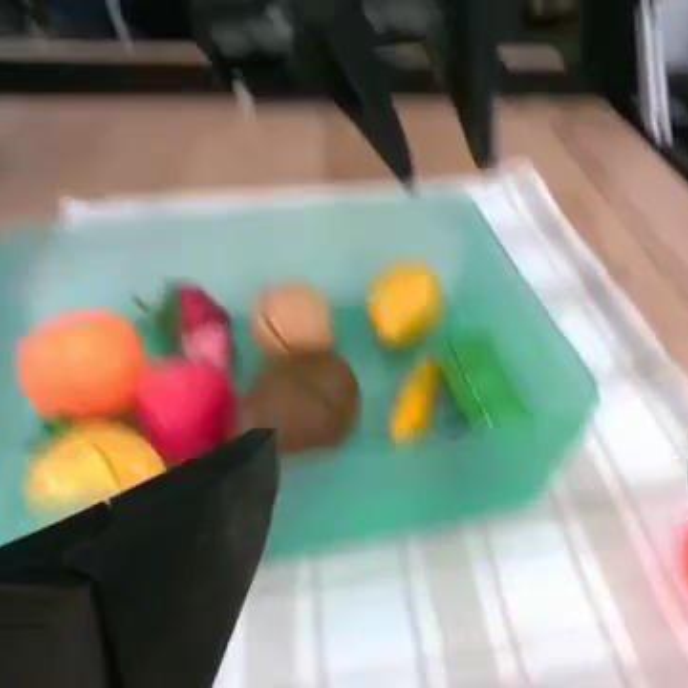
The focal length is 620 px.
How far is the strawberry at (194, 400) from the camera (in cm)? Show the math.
Actual size ≈ 4.1 cm
Edges: (141, 427), (230, 383)
Apparent size = √((230 − 141)² + (427 − 383)²) = 99 px
Depth = focal length × actual size ÷ apparent size = 620 × 4.1 ÷ 99 = 25.7 cm
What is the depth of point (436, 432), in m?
0.313
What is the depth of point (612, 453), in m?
0.310
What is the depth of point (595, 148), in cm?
62.1
